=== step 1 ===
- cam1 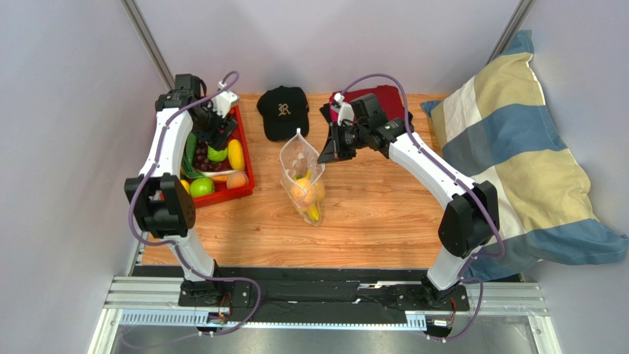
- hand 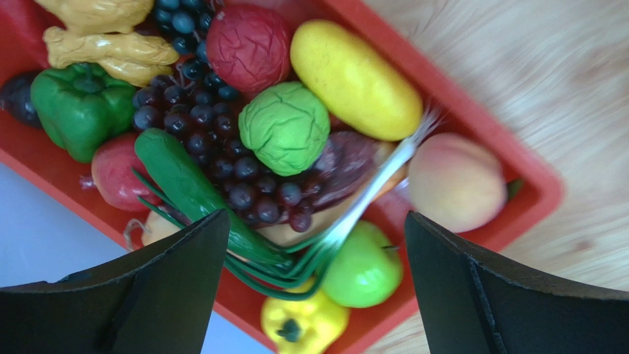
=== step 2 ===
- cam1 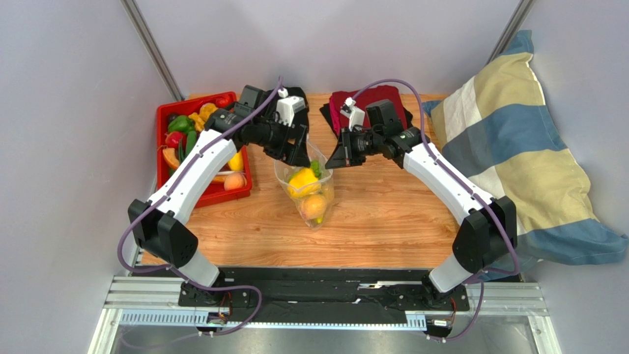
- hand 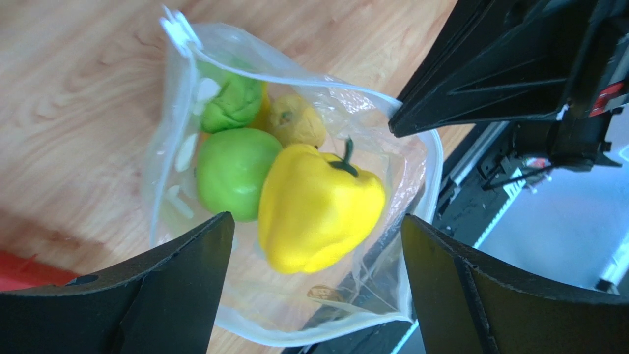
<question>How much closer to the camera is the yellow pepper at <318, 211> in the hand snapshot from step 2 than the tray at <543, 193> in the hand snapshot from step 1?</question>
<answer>3.7 cm</answer>
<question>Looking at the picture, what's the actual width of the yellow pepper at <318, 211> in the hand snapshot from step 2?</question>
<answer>7.3 cm</answer>
